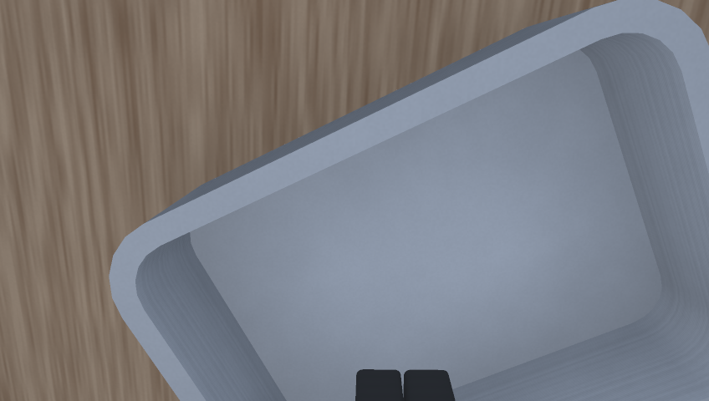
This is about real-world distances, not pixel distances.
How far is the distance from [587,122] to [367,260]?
7.4 cm

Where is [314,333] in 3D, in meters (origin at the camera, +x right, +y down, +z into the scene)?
(-0.013, 0.043, 0.141)

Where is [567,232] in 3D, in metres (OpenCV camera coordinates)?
(0.064, 0.010, 0.129)

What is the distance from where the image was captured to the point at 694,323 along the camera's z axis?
0.393 ft

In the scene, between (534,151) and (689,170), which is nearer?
(689,170)

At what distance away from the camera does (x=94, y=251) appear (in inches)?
5.43

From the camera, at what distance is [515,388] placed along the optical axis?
0.13 meters

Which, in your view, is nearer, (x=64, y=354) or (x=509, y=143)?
(x=509, y=143)

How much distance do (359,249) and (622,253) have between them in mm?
79

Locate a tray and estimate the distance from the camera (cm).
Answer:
[458, 233], 13.0 cm

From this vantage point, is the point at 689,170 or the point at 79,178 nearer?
the point at 689,170

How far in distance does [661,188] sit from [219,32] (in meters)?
0.12

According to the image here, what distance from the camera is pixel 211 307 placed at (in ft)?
0.43

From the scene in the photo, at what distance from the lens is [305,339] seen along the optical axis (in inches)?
5.58

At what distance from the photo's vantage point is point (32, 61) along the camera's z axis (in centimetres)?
12.2

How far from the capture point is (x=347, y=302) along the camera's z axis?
137mm

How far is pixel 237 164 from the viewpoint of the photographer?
12.9 cm

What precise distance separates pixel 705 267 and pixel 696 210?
1.8 cm
